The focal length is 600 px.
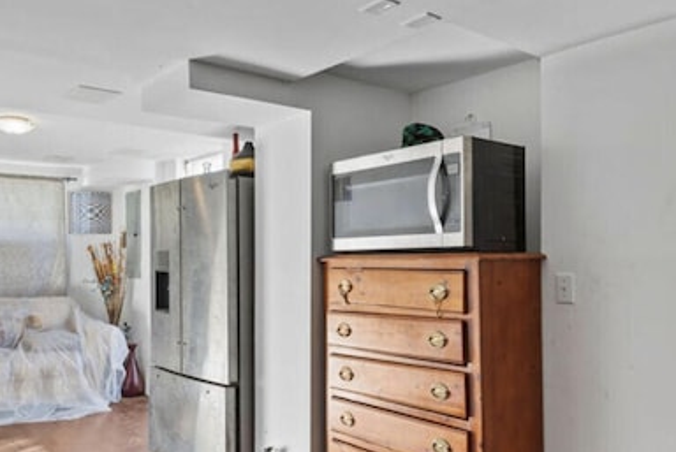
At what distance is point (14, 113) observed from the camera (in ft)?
13.3

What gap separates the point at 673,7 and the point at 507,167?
0.74 m

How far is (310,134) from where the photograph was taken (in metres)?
2.95

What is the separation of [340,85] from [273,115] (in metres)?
0.37

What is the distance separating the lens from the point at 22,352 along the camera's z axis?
505 centimetres

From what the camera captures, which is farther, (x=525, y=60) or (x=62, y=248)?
(x=62, y=248)

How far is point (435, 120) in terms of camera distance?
3260 millimetres

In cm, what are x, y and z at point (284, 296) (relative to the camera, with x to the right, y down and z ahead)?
(-28, 37, 308)

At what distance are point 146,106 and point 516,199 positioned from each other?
175cm

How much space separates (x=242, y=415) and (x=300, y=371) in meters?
0.53

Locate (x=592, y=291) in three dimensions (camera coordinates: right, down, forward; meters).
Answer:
(0.95, 0.25, 2.33)

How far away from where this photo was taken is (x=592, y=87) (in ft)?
7.87

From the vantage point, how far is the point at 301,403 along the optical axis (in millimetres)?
2931

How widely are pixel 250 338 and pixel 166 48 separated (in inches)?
63.6

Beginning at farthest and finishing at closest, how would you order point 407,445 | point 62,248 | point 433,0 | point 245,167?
1. point 62,248
2. point 245,167
3. point 407,445
4. point 433,0

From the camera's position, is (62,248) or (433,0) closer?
(433,0)

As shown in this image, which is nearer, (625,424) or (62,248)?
(625,424)

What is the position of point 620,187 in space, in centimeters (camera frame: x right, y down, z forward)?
(102, -13, 229)

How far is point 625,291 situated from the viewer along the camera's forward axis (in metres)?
2.25

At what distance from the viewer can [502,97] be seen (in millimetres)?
2989

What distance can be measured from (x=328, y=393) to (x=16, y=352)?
3.60m

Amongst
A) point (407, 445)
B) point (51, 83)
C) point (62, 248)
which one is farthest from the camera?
point (62, 248)

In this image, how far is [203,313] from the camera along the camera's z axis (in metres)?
3.44
